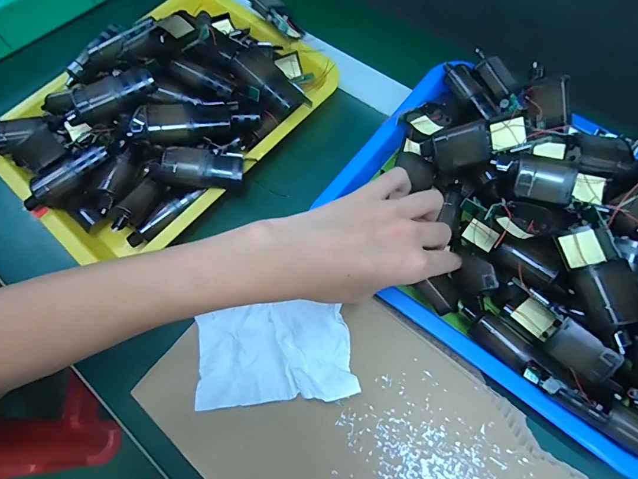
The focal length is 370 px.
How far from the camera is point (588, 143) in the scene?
0.307 metres

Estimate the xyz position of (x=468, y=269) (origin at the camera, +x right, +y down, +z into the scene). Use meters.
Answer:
(0.131, 0.026, 0.331)

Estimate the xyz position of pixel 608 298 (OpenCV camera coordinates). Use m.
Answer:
(0.198, 0.041, 0.259)

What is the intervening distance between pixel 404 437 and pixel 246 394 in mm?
132

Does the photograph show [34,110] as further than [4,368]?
Yes

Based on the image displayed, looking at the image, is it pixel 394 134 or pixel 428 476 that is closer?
pixel 428 476

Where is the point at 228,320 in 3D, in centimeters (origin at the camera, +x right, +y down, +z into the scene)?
(-8.0, 7.2, 33.4)

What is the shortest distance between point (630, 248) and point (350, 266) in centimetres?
21.0

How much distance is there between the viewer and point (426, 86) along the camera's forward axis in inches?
15.43

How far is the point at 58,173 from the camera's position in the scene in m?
0.361

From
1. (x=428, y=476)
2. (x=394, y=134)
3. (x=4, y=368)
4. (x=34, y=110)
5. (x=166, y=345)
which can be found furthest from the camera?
(x=34, y=110)

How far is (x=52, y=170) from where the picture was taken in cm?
36.5

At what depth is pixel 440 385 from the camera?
309 millimetres

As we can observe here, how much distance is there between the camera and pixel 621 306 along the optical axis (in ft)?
0.845

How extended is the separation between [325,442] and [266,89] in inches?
12.81

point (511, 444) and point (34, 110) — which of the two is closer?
point (511, 444)

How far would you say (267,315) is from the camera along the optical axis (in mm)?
333

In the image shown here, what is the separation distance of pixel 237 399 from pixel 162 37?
0.343 metres

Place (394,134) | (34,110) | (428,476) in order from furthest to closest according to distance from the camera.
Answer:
(34,110) > (394,134) > (428,476)

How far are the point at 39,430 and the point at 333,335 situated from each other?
813mm

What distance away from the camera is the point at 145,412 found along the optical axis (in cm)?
32.1

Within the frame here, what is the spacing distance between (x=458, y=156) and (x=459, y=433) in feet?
0.740

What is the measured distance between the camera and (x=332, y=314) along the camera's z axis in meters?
0.330
